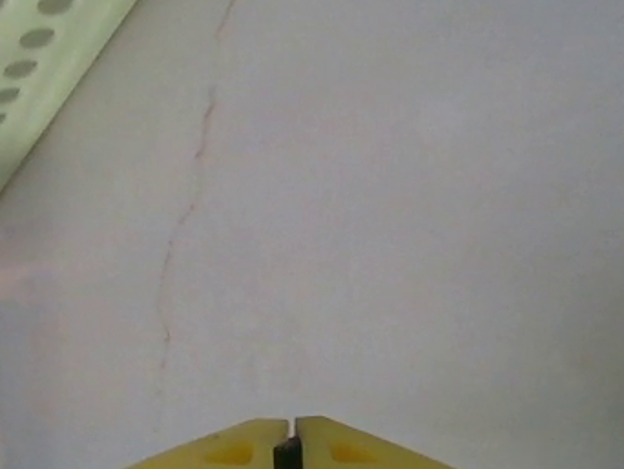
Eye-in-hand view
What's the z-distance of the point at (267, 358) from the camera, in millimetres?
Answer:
I'd estimate 154 millimetres.
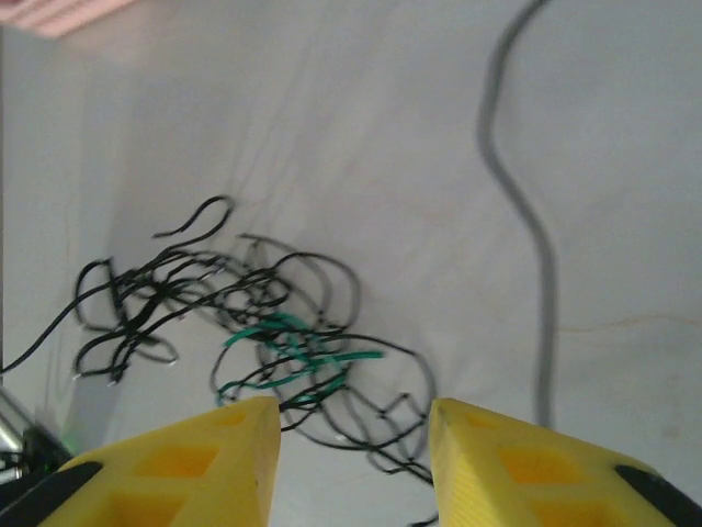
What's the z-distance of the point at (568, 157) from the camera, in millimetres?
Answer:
I'd estimate 143 millimetres.
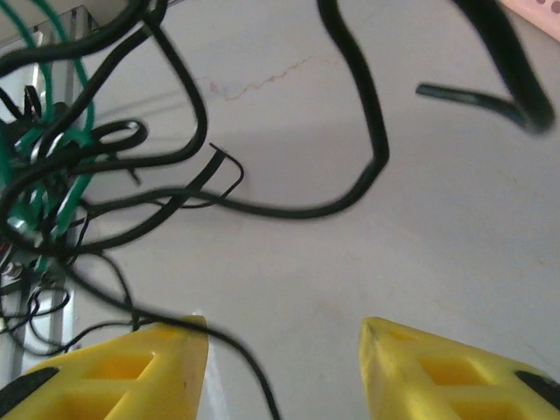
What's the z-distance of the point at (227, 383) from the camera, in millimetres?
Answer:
I'd estimate 191 millimetres.
